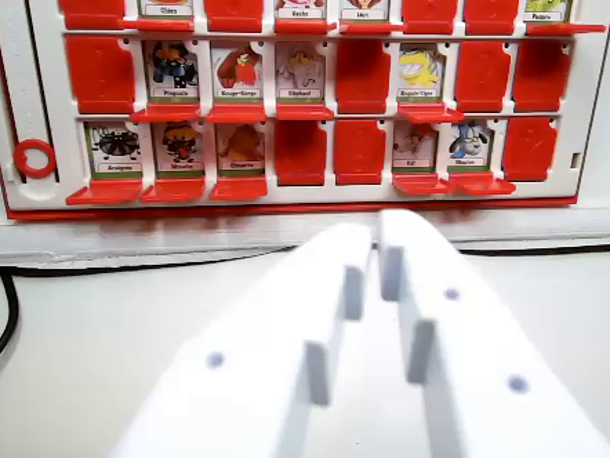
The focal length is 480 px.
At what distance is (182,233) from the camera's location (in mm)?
266

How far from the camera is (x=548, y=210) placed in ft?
0.93

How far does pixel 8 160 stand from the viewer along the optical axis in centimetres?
24.5

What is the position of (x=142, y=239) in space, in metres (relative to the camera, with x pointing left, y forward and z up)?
(0.088, 0.265, -0.005)

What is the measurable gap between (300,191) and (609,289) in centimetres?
19.2

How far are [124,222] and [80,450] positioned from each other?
108 millimetres

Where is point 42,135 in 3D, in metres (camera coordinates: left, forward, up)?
(0.131, 0.241, 0.047)

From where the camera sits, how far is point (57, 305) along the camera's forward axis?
0.26 meters

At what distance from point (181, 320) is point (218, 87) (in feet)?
0.41

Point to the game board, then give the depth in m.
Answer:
[293,44], 0.235 m

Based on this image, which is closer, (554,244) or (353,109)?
(353,109)

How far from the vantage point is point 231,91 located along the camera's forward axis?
0.24 meters

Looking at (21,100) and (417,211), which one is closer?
(21,100)

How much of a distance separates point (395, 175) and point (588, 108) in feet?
0.37

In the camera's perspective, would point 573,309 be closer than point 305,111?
No

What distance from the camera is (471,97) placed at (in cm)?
24.8

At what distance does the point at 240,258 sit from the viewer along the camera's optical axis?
0.911ft

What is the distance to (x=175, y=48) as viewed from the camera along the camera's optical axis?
23.3cm
